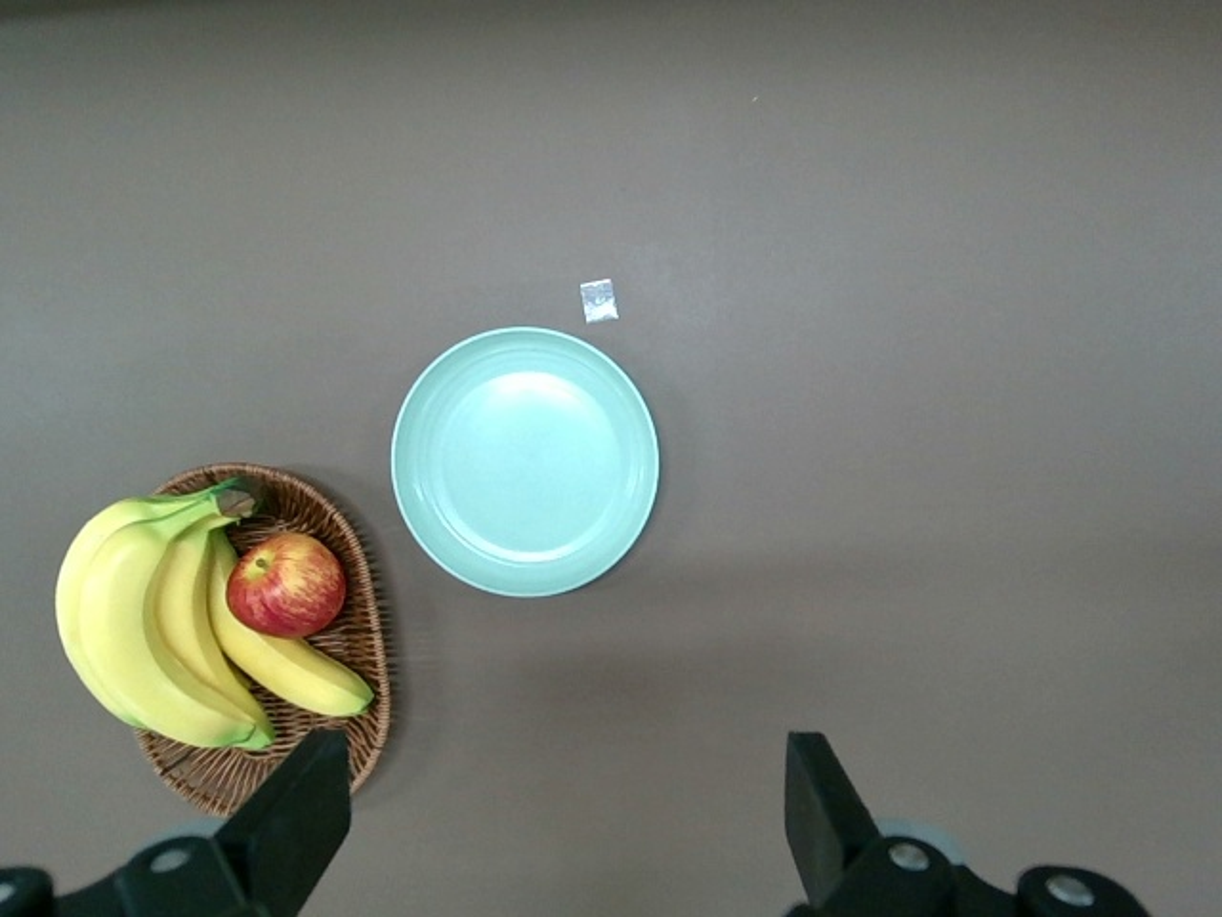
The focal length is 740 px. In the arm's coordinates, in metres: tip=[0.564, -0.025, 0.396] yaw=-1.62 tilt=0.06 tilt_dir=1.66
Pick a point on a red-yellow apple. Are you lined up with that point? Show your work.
Red-yellow apple: at (287, 591)
Spot straight below the gripper: (633, 501)
Offset right in the picture ≈ -0.239 m
Offset up in the picture ≈ -0.053 m
Picture right, in the arm's axes = (cos(yaw), sin(yaw)) = (cos(-1.62), sin(-1.62)) = (-0.049, -0.999)
Picture up, in the arm's axes = (-sin(yaw), cos(yaw)) = (0.999, -0.049)
Move = offset right × picture right + offset up × picture up = -0.239 × (-0.049, -0.999) + (-0.053) × (0.999, -0.049) = (-0.041, 0.241) m
New position = tip + move = (0.564, -0.025) + (-0.041, 0.241) = (0.523, 0.216) m
Distance to move = √((-0.041)² + 0.241²) = 0.244 m
Lined up (within 0.02 m)? 0.244 ≥ 0.02, so no
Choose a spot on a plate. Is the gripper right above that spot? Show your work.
Plate: at (524, 447)
Spot straight below the gripper: (633, 501)
Offset right in the picture ≈ -0.081 m
Offset up in the picture ≈ 0.040 m
Picture right, in the arm's axes = (cos(yaw), sin(yaw)) = (cos(-1.62), sin(-1.62)) = (-0.049, -0.999)
Picture up, in the arm's axes = (-sin(yaw), cos(yaw)) = (0.999, -0.049)
Move = offset right × picture right + offset up × picture up = -0.081 × (-0.049, -0.999) + 0.040 × (0.999, -0.049) = (0.044, 0.079) m
New position = tip + move = (0.564, -0.025) + (0.044, 0.079) = (0.608, 0.054) m
Distance to move = √(0.044² + 0.079²) = 0.090 m
Lined up (within 0.02 m)? 0.090 ≥ 0.02, so no
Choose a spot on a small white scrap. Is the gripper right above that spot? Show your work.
Small white scrap: at (596, 295)
Spot straight below the gripper: (633, 501)
Offset right in the picture ≈ -0.025 m
Offset up in the picture ≈ 0.153 m
Picture right, in the arm's axes = (cos(yaw), sin(yaw)) = (cos(-1.62), sin(-1.62)) = (-0.049, -0.999)
Picture up, in the arm's axes = (-sin(yaw), cos(yaw)) = (0.999, -0.049)
Move = offset right × picture right + offset up × picture up = -0.025 × (-0.049, -0.999) + 0.153 × (0.999, -0.049) = (0.154, 0.017) m
New position = tip + move = (0.564, -0.025) + (0.154, 0.017) = (0.718, -0.008) m
Distance to move = √(0.154² + 0.017²) = 0.155 m
Lined up (within 0.02 m)? 0.155 ≥ 0.02, so no
